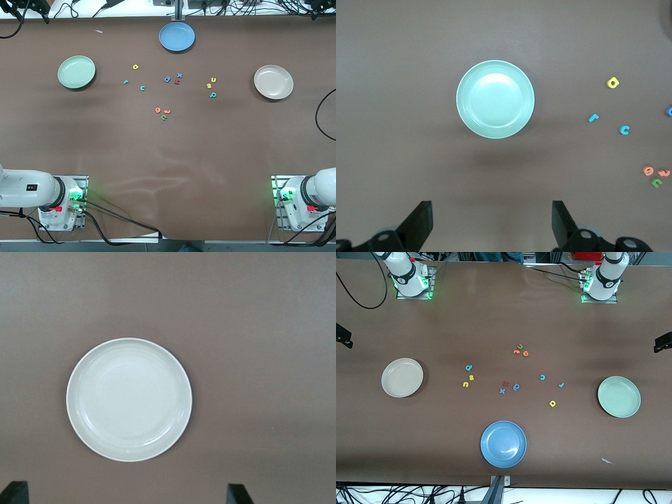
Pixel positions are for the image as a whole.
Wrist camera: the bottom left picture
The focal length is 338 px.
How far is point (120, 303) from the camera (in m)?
0.544
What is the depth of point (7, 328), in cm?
54.9
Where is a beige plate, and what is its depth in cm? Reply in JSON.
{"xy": [129, 399], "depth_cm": 55.3}
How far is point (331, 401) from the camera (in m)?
0.554
